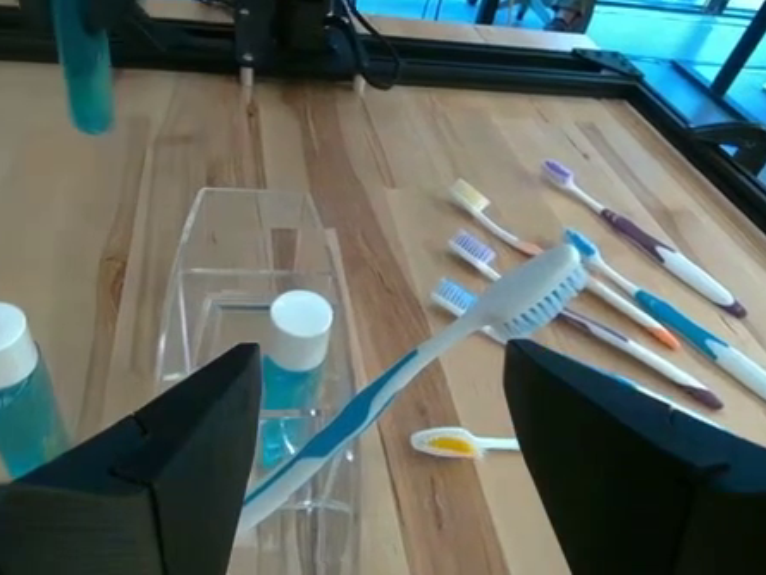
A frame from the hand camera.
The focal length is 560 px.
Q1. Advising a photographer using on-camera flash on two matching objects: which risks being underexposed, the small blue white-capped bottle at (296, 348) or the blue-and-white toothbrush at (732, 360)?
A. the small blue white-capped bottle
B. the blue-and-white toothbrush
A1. B. the blue-and-white toothbrush

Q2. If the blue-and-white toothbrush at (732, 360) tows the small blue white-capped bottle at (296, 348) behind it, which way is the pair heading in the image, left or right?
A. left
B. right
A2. B. right

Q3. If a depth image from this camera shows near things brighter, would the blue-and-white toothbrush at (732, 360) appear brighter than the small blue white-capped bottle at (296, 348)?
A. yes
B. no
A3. B. no

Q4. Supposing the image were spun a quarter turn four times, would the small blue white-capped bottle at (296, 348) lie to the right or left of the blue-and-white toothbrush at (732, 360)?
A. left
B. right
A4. A. left

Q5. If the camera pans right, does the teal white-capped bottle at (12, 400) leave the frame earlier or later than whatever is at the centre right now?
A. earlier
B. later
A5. A. earlier

